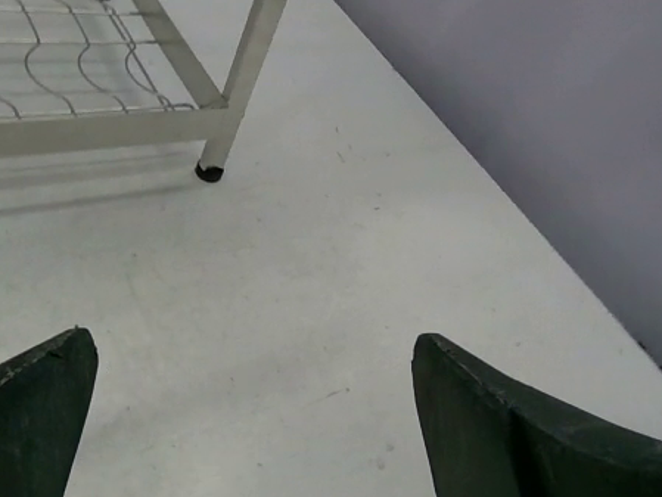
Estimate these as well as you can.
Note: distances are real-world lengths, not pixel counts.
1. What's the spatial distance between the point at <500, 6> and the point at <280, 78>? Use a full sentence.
In the real scene, the point at <500, 6> and the point at <280, 78> are separated by 0.268 meters, point to point.
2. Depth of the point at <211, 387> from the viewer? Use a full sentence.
The picture puts the point at <211, 387> at a depth of 0.364 meters.
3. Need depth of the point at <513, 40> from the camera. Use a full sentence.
In this image, the depth of the point at <513, 40> is roughly 0.687 meters.
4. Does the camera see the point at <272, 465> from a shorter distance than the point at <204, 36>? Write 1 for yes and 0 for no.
1
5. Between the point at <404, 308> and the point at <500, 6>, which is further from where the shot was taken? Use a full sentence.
In this photo, of the point at <500, 6> and the point at <404, 308>, the more distant one is the point at <500, 6>.
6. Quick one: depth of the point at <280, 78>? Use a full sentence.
The point at <280, 78> sits 0.631 meters from the camera.
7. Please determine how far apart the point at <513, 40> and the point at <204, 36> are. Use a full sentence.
The Euclidean distance from the point at <513, 40> to the point at <204, 36> measures 0.347 meters.
